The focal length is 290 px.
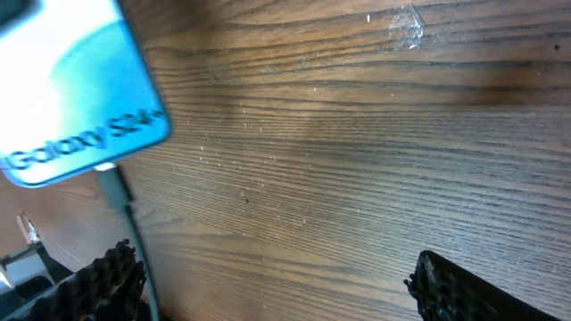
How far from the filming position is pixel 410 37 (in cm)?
12.5

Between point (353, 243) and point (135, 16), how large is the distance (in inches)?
8.84

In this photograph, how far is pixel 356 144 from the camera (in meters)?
0.158

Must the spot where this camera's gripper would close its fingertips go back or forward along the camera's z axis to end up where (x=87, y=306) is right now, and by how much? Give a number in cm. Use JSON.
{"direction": "back", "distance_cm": 2.8}

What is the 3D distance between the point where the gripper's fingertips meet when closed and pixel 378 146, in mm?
87

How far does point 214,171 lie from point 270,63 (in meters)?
0.104

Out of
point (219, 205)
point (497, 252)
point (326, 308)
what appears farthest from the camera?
point (219, 205)

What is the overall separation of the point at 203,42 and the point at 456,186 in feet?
0.554

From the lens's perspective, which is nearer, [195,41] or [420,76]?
[420,76]

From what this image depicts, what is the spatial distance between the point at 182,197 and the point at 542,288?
0.260 meters

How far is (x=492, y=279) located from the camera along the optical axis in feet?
0.482

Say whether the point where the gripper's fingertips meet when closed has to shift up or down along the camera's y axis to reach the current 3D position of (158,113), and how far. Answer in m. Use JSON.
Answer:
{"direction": "up", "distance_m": 0.056}

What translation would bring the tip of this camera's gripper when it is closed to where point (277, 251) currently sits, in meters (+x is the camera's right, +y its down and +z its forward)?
(-0.004, 0.038, 0.134)

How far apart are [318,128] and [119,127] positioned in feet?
0.334

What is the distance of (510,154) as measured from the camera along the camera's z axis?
0.122 m

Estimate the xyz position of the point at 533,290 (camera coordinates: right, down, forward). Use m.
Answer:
(0.121, 0.063, 0.138)

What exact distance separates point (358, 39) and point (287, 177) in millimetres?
96

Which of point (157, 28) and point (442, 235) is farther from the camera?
point (157, 28)

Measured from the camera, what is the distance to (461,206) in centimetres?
14.1

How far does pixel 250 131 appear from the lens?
0.196 m

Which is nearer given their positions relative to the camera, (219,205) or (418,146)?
(418,146)

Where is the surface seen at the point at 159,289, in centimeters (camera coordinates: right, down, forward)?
(-17.3, 18.2, 40.1)

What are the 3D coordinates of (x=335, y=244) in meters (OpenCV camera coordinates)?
(0.036, 0.058, 0.194)

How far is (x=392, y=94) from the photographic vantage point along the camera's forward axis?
13.8 cm

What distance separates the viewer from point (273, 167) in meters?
0.197

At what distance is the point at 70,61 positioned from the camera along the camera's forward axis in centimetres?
12.0

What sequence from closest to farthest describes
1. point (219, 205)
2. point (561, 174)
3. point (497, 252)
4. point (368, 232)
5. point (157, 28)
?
point (561, 174) < point (497, 252) < point (368, 232) < point (157, 28) < point (219, 205)
